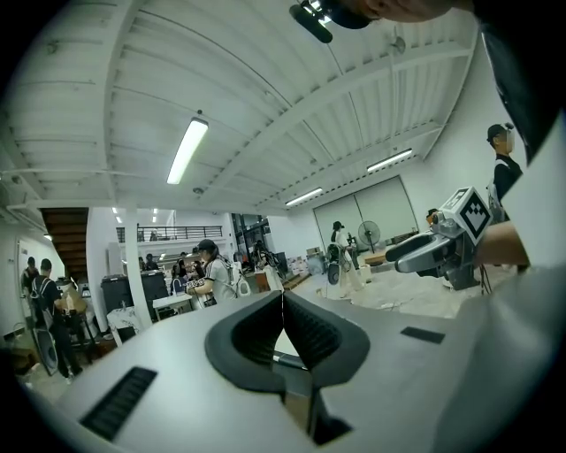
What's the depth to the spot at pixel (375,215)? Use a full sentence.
The spot at pixel (375,215) is at a depth of 13.5 ft.

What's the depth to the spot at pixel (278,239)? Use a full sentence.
The spot at pixel (278,239) is at a depth of 18.5 ft.

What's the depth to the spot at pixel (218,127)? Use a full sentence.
The spot at pixel (218,127) is at a depth of 4.6 ft.

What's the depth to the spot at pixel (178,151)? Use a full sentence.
The spot at pixel (178,151) is at a depth of 3.9 ft.

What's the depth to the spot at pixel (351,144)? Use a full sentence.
The spot at pixel (351,144) is at a depth of 7.6 ft.

